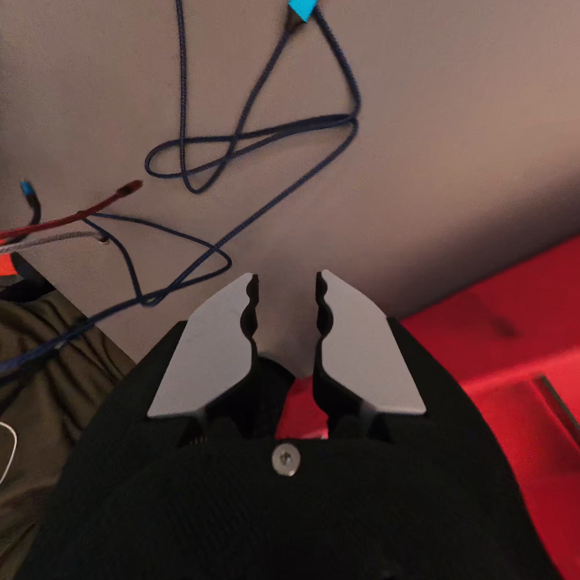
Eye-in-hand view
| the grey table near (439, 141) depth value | 0.15m |
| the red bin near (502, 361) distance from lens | 0.10m |
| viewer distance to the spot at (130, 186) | 0.23m |
